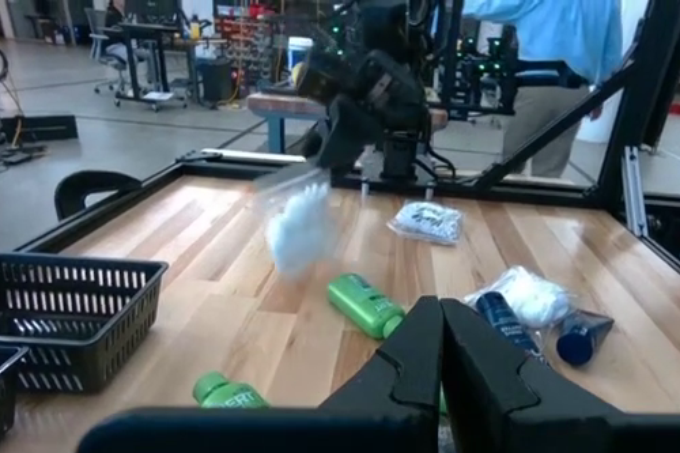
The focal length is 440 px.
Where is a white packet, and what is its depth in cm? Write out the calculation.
Location: (426, 222)
Opposite edges: (396, 215), (460, 227)
Apparent size = sqrt((460 - 396)**2 + (227 - 215)**2) = 65 px
True size ~ 8.9 cm
Distance from the camera = focal length * true size / apparent size = 440 * 8.9 / 65 = 60.2 cm
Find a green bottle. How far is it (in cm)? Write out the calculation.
Location: (218, 393)
Opposite edges: (193, 389), (253, 389)
Apparent size = 253 - 193 = 60 px
True size ~ 4.1 cm
Distance from the camera = focal length * true size / apparent size = 440 * 4.1 / 60 = 30.1 cm
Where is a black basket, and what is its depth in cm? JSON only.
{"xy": [65, 306], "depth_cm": 37.0}
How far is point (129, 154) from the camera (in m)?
3.373
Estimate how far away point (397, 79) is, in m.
0.456
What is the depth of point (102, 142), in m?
3.606
